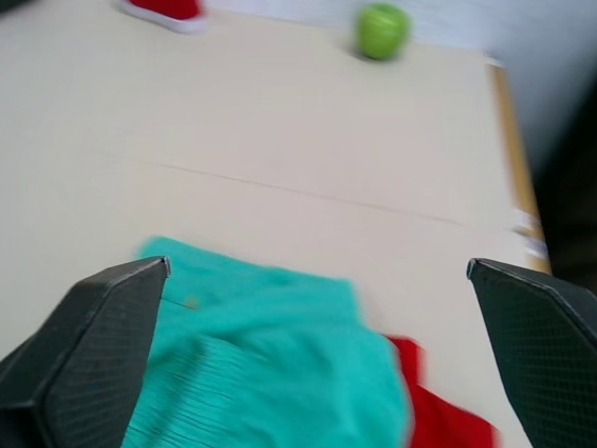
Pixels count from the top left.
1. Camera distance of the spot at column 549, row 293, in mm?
74 millimetres
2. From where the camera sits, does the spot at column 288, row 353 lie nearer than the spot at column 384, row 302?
yes
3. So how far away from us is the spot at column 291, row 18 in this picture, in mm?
588 millimetres
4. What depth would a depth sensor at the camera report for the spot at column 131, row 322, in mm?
80 millimetres
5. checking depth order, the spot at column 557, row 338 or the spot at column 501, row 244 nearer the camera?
the spot at column 557, row 338
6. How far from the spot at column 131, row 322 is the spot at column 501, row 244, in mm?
327 millimetres
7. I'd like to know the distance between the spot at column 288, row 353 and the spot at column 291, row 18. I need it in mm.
517 millimetres
